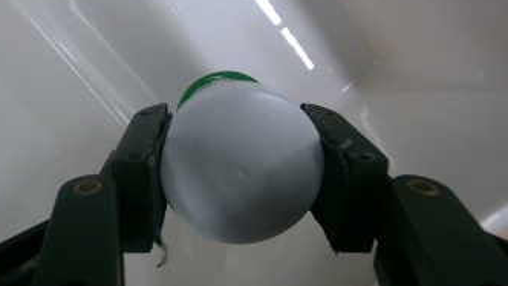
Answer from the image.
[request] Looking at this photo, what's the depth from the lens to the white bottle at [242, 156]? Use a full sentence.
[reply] Along the camera's viewing axis, the white bottle at [242, 156] is 84 mm out.
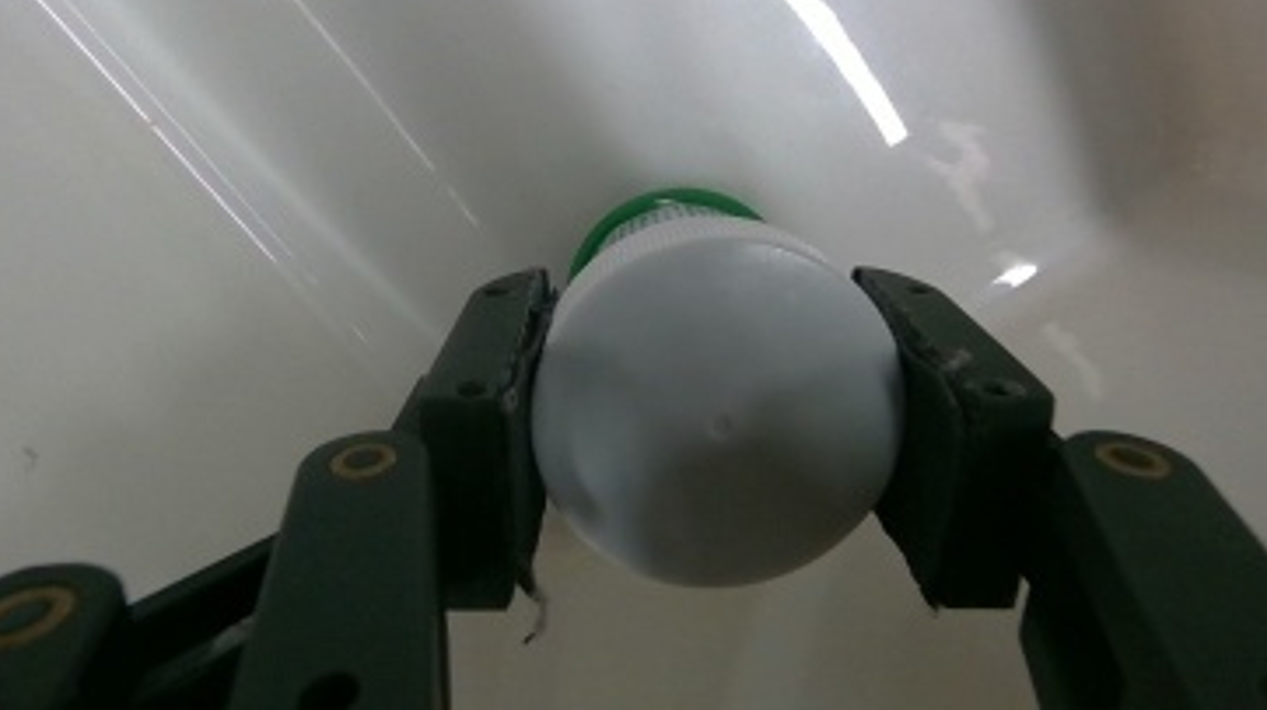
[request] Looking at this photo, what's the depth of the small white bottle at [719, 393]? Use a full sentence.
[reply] Along the camera's viewing axis, the small white bottle at [719, 393] is 82 mm out.
